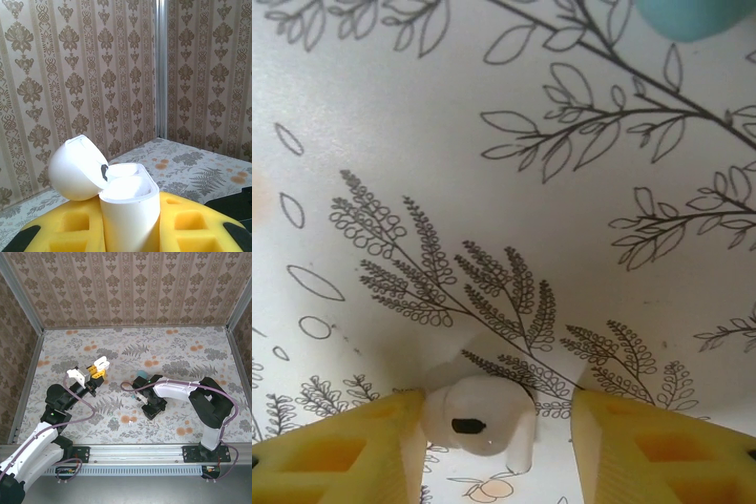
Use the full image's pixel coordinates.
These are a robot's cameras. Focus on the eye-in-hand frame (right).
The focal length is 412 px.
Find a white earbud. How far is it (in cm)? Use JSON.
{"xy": [470, 422], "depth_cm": 8.4}
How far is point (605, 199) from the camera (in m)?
0.064
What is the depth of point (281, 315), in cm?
7.9
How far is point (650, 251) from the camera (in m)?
0.070
